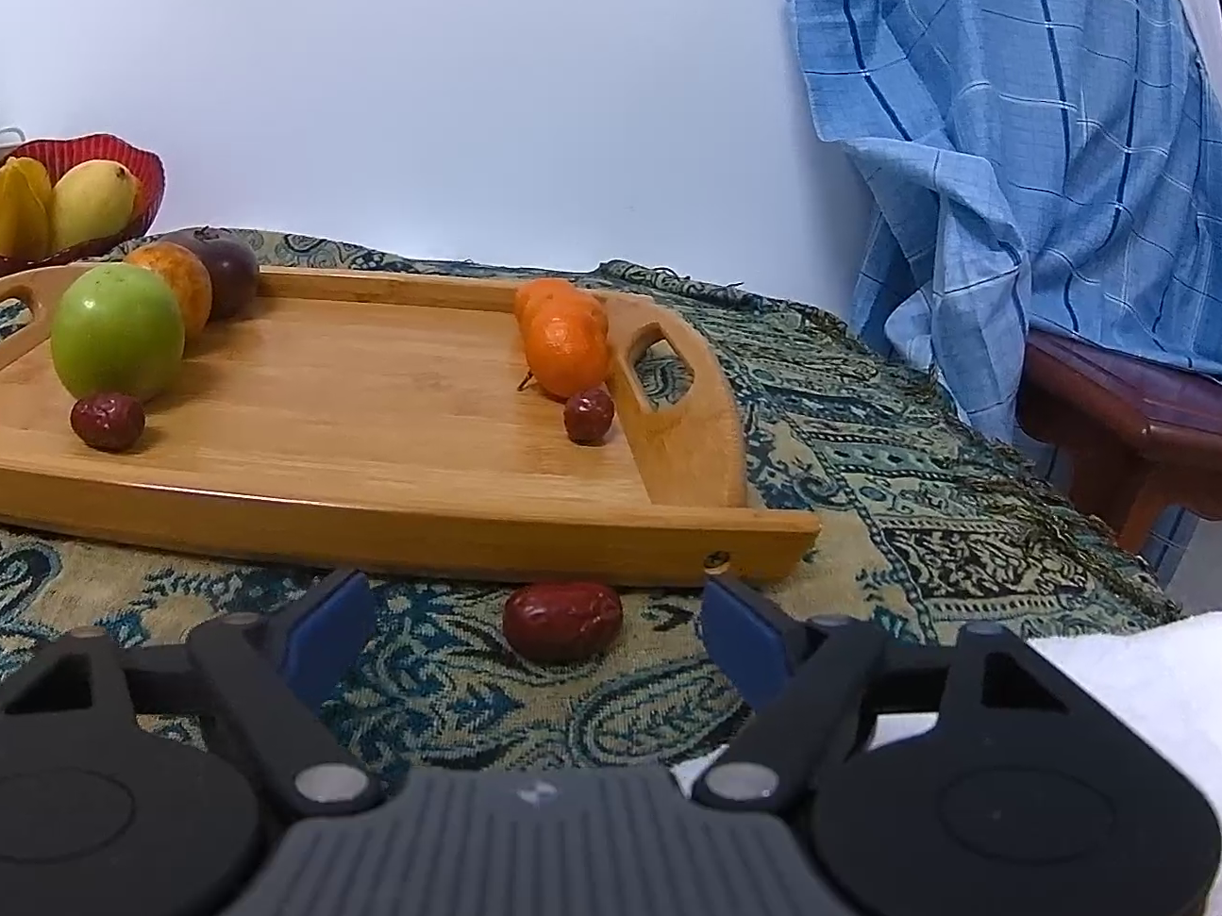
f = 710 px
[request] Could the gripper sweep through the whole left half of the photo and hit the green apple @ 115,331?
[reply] yes
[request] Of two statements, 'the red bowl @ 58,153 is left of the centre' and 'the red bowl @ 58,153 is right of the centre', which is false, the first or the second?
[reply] the second
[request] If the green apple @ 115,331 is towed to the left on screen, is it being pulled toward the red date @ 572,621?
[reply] no
